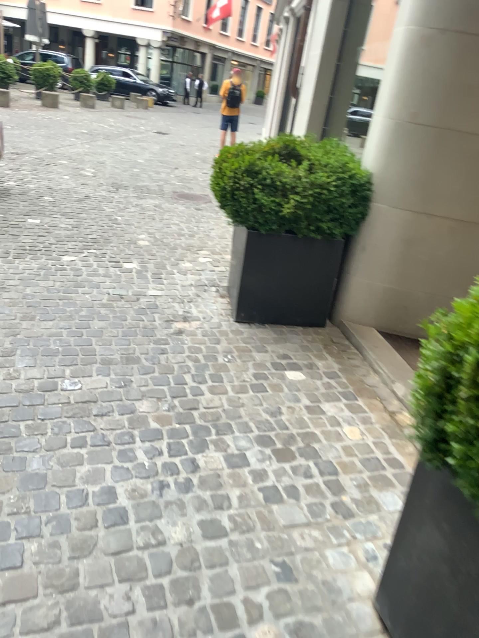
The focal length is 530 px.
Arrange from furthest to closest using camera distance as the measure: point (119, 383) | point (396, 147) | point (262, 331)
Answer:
point (262, 331)
point (396, 147)
point (119, 383)

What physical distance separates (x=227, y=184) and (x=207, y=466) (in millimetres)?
1717

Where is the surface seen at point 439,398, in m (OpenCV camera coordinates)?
(0.41, 0.18, 1.07)

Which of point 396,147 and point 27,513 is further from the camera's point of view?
point 396,147

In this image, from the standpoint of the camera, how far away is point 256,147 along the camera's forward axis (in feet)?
10.4

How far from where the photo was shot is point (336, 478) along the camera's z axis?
204cm

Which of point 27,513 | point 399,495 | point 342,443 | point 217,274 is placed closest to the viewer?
point 27,513

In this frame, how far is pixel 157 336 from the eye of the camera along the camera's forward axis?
299cm

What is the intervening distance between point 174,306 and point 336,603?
220 centimetres

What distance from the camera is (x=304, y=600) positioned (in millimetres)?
1520

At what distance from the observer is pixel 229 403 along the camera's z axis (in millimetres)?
2467

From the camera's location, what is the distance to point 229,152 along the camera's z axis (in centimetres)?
320

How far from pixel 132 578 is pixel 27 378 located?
121 centimetres

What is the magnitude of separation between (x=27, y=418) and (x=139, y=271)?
1.92 meters

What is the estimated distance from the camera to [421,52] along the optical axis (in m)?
2.84

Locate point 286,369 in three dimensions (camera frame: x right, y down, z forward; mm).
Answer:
(262, 309, 2863)

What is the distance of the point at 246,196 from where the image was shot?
304 cm

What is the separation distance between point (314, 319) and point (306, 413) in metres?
1.05

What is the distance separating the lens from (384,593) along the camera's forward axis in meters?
1.54

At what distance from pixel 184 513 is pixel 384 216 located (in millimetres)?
2120

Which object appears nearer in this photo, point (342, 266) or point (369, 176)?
point (369, 176)

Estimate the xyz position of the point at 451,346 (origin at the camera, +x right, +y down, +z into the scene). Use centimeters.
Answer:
(42, 7, 105)

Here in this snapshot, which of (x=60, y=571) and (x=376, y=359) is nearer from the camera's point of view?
(x=60, y=571)
